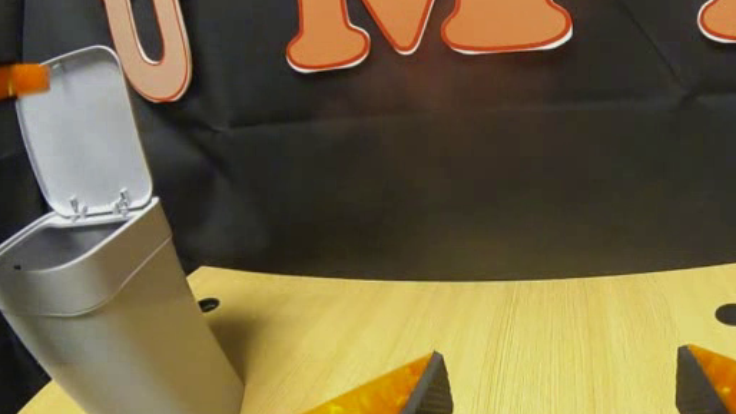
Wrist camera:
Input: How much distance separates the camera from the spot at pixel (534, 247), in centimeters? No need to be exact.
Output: 60
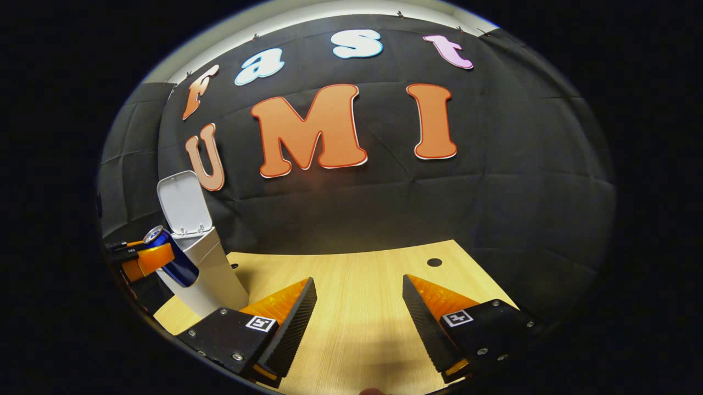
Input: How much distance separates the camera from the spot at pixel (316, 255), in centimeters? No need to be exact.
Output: 66
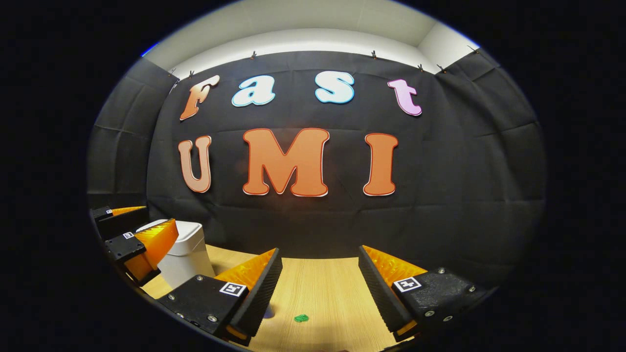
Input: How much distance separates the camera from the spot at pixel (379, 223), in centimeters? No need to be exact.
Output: 66
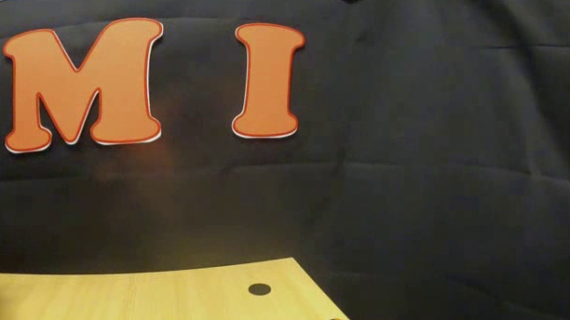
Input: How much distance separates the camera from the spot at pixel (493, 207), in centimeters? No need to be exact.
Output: 63
